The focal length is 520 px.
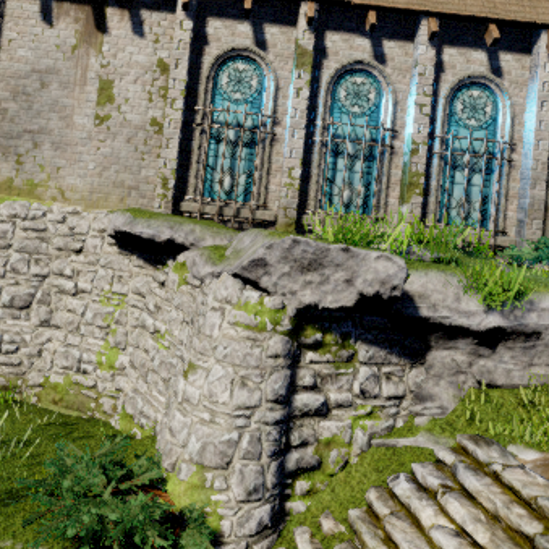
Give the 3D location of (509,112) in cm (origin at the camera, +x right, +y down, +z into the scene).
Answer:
(588, -414, 1314)

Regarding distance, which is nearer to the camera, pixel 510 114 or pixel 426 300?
pixel 426 300

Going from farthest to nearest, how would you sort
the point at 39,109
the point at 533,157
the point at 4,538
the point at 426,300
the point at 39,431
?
the point at 533,157
the point at 39,109
the point at 39,431
the point at 426,300
the point at 4,538

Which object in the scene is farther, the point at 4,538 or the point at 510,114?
the point at 510,114

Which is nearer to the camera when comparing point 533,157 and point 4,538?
point 4,538

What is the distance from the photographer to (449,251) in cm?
1010

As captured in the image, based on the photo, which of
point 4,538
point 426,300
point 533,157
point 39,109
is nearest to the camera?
point 4,538

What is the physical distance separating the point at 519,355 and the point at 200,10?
402 inches

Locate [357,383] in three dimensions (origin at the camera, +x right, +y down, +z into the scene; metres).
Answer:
(1.22, 1.59, 8.42)

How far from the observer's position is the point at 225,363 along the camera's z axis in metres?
7.51

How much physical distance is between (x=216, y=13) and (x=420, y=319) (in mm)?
8853

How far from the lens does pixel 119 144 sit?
482 inches

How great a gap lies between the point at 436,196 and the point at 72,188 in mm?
9094

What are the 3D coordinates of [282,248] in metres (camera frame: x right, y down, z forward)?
(0.09, -0.41, 7.53)

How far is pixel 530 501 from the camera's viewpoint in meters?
6.52

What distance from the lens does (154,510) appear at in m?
6.64

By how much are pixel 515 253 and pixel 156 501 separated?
9266 millimetres

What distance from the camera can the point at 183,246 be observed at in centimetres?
1019

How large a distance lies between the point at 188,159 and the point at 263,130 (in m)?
2.00

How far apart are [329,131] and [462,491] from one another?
8.23 meters

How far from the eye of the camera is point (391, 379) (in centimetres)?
875

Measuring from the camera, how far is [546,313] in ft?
27.6

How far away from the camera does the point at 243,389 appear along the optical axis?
7.41 m
